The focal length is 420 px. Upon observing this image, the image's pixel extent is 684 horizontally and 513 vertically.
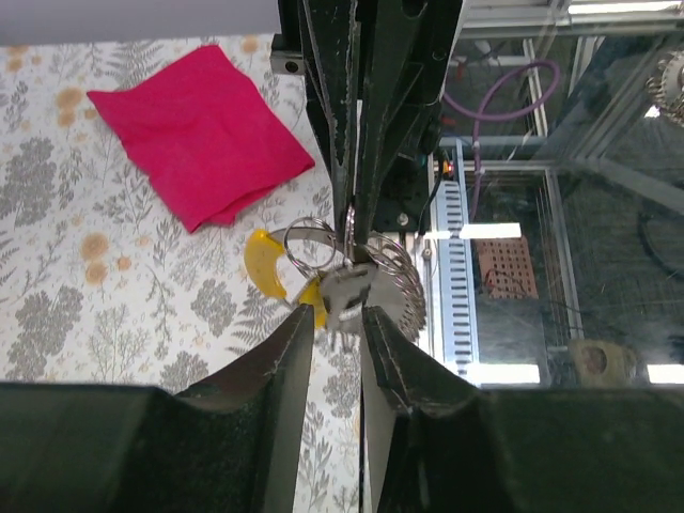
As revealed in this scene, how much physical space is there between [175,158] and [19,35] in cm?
45.6

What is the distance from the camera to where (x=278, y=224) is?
55.2cm

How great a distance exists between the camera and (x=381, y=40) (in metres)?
0.130

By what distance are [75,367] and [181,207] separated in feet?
0.772

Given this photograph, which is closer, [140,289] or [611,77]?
[140,289]

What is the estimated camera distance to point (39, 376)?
1.651 ft

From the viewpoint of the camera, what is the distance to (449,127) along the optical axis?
1.932 ft

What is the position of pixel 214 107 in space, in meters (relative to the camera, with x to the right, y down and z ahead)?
(-0.189, -0.225, 0.601)

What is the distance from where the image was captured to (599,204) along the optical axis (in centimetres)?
52.9

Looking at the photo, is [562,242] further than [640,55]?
No

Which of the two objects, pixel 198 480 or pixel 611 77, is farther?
pixel 611 77

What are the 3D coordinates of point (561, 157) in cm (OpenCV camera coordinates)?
(29.3, -14.1, 55.8)

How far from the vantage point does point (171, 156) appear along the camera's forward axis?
0.574 m

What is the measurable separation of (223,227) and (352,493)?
14.07 inches

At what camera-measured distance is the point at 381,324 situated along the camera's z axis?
12.1 cm

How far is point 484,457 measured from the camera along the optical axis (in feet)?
0.113

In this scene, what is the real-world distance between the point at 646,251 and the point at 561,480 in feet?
1.938

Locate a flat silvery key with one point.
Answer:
[344,292]
